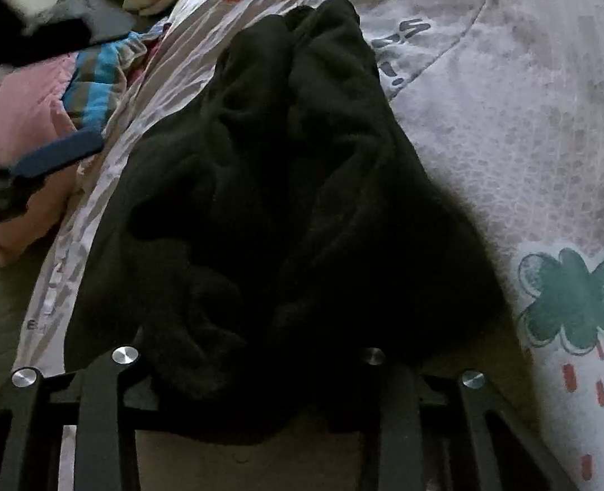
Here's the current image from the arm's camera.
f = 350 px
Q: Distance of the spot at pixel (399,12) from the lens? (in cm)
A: 15.6 centimetres.
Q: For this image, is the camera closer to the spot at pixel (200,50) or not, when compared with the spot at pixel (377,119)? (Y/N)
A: N.
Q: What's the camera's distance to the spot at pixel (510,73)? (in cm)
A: 10.1 centimetres.
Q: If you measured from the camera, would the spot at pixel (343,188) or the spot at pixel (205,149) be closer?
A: The spot at pixel (343,188).
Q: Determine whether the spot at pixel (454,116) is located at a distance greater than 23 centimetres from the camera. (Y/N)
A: N.
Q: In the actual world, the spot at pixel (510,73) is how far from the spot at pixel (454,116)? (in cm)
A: 3.0 centimetres.
